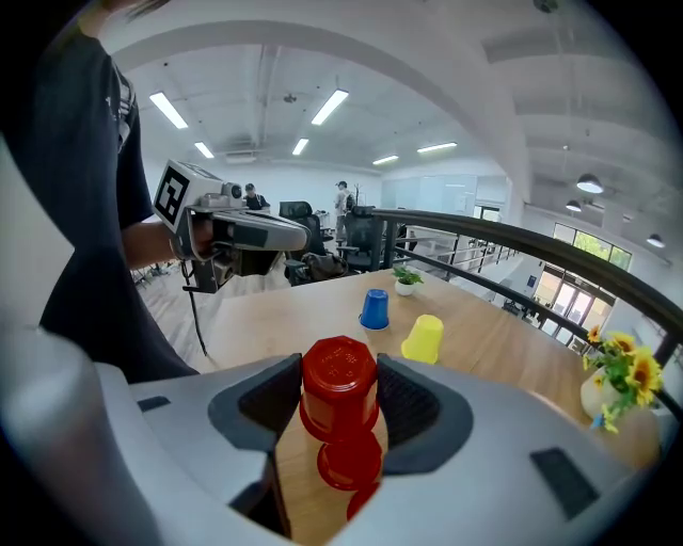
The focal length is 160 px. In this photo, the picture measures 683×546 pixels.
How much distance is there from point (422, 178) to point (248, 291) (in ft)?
19.721

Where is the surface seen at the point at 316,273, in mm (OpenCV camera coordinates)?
(-189, -36, 1283)

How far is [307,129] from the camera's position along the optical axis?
3.658 meters

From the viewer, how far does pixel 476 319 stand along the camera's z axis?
368mm

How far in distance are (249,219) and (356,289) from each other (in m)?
0.429

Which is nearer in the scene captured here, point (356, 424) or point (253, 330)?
point (356, 424)

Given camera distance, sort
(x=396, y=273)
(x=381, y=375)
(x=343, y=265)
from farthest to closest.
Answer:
(x=343, y=265), (x=396, y=273), (x=381, y=375)

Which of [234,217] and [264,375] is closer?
[264,375]

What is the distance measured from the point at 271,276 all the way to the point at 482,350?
2.750m

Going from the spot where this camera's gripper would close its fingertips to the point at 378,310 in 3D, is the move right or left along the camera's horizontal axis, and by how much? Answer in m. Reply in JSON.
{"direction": "right", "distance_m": 0.091}

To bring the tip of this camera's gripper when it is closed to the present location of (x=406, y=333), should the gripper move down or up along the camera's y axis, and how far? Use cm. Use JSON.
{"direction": "down", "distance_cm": 7.3}

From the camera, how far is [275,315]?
15.77 inches

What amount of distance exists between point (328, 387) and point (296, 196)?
6.157 m

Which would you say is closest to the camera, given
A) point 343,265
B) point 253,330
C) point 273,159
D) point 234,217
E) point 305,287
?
point 234,217

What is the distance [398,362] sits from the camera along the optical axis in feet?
0.266

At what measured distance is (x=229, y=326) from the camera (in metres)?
0.345

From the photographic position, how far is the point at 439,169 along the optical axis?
13.428 feet

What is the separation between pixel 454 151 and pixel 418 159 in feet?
4.166

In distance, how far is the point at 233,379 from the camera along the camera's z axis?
56 millimetres

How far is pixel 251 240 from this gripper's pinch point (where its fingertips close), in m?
0.129

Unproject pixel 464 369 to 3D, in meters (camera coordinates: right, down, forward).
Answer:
(0.237, 0.174, 0.237)

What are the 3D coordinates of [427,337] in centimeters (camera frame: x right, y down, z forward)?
(15.1, 10.3, 25.0)

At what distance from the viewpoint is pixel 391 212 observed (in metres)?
0.925

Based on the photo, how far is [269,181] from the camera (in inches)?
187.76

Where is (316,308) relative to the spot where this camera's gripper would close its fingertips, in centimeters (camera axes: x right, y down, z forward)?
(-5.7, 3.1, 32.7)

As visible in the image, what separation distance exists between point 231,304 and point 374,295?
417mm

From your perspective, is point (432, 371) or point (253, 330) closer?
point (432, 371)
